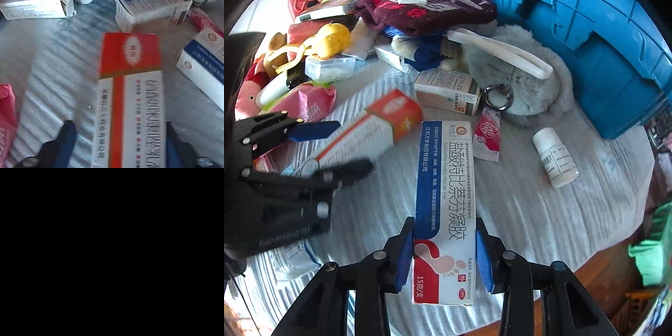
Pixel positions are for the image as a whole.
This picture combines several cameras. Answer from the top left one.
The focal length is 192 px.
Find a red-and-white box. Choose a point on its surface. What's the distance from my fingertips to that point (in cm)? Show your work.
Where the fingertips would meet: at (114, 126), depth ≈ 13.1 cm
Red-and-white box: at (130, 130), depth ≈ 10.0 cm
Ahead = object depth − fingertip depth = 10.0 − 13.1 = -3.1 cm
Right of the fingertips ≈ 0.8 cm
Down from the fingertips ≈ -0.6 cm
Straight-line distance = √(ahead² + right² + down²) = √((-3.1)² + 0.8² + (-0.6)²) = 3.3 cm
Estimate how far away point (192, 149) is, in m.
0.09
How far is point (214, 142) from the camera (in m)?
0.11
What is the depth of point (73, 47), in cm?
15.4
